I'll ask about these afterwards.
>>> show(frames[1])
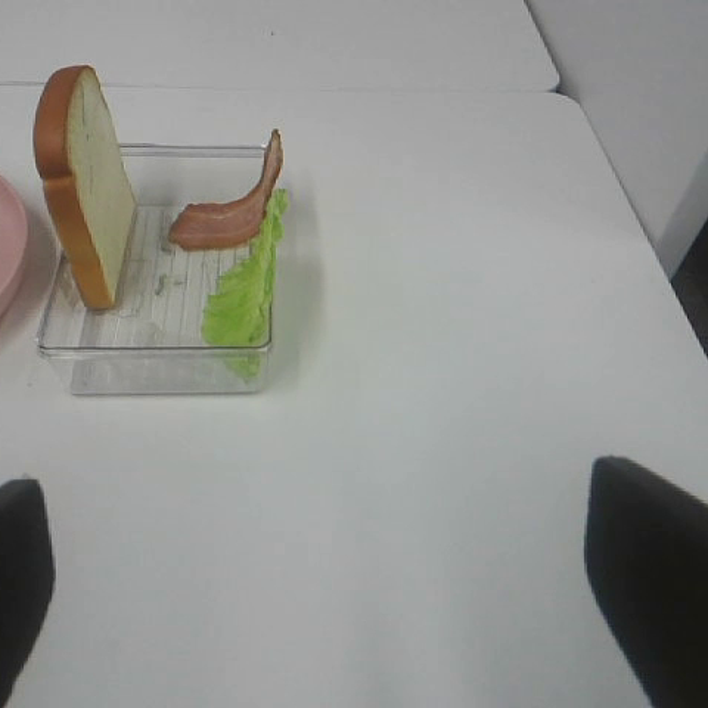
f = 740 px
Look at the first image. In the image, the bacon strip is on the left.
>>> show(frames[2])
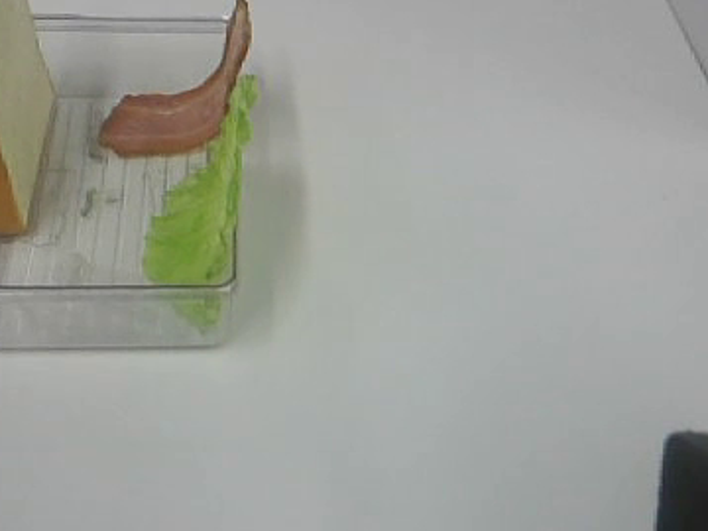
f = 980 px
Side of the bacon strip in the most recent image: left.
